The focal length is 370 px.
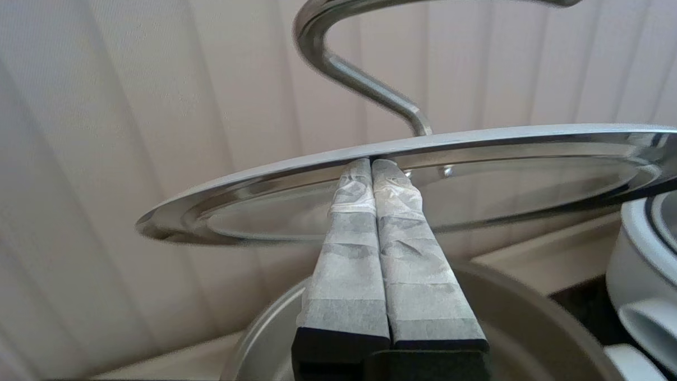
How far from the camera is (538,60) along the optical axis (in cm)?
43.7

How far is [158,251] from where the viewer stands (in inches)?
16.13

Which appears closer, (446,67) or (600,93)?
(446,67)

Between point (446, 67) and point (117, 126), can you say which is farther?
point (446, 67)

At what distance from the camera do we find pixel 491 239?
0.534 meters

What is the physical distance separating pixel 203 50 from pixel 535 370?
1.421 feet

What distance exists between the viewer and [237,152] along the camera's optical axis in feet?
1.258

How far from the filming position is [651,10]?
44.9cm

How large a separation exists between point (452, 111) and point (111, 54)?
352mm

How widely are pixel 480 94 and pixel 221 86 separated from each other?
29.4 cm

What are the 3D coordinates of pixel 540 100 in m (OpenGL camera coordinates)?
(0.259, 0.115, -0.464)

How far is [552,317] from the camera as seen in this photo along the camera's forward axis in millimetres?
328

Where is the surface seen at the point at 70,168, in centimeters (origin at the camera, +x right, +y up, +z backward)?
(-25.2, 2.1, -34.5)

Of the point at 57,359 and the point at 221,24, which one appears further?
the point at 57,359

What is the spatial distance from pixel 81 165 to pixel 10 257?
0.411 ft

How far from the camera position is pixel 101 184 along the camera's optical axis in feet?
1.180

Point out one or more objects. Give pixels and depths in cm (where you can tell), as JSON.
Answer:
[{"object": "pot", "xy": [542, 323], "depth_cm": 33.7}, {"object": "lid", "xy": [486, 182]}]

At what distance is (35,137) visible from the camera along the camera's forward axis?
326mm
